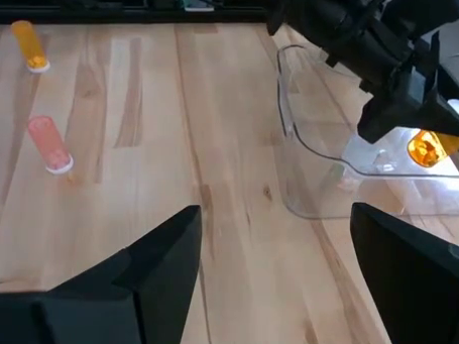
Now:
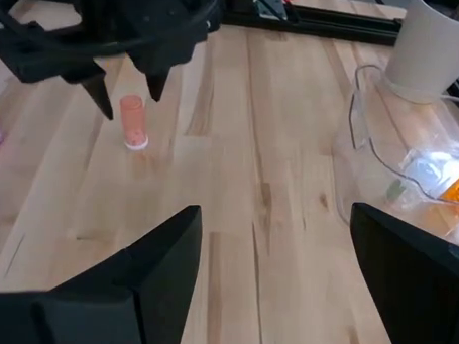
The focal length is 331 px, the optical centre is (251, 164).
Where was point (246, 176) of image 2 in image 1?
[184, 181]
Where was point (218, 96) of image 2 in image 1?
[148, 101]
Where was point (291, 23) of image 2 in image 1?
[218, 12]
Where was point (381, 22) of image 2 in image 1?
hidden
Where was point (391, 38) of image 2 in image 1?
hidden
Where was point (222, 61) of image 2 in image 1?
[150, 62]
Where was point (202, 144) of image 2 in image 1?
[133, 155]
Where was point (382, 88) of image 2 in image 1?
[320, 66]
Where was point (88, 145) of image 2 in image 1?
[5, 177]
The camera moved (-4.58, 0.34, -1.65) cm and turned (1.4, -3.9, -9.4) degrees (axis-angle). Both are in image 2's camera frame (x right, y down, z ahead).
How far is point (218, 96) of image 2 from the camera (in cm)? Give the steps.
Same point in image 1: (148, 101)
Lens distortion: small
Corrected for the turn = (148, 101) rotated by (-1.4, 3.9, 9.4) degrees = (183, 97)
Disparity in x = 183 − 218 = -35 px
Pixels from centre = 183 − 251 = -68 px
Depth = (focal length × move right − pixels from centre × move ahead) / disparity = (331 × (-4.58) − (-68) × (-1.65)) / (-35) = (-1515.98 − 112.2) / (-35) = -1628.18 / (-35) = 46.5 cm
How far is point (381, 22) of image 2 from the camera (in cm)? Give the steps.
Same point in image 1: hidden, so can't triangulate
Estimated depth ≈ 65.8 cm
